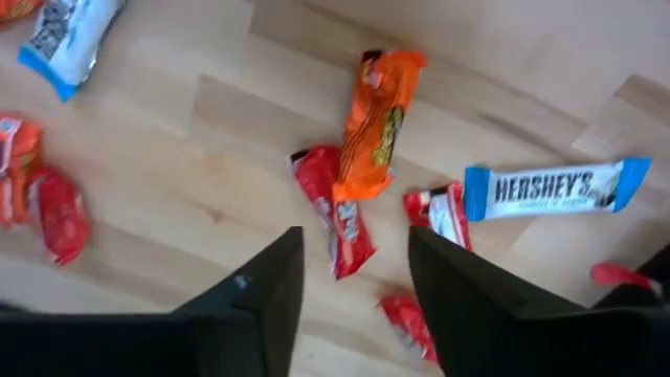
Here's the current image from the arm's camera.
Input: In standard image pixel coordinates, would the check x(the orange wrapper located at [377, 126]) < x(the blue-and-white wrapper located at [555, 189]) pass?
(A) yes
(B) no
Output: A
Input: Scanning this photo from bottom to top, which do you reach first, the orange wrapper located at [377, 126] or the blue-and-white wrapper located at [555, 189]?
(A) the orange wrapper
(B) the blue-and-white wrapper
Output: B
Input: Cropping steadily from the left border, which object starts losing pixels first: the blue-and-white wrapper located at [555, 189] or the orange wrapper located at [377, 126]?
(A) the blue-and-white wrapper
(B) the orange wrapper
Output: B
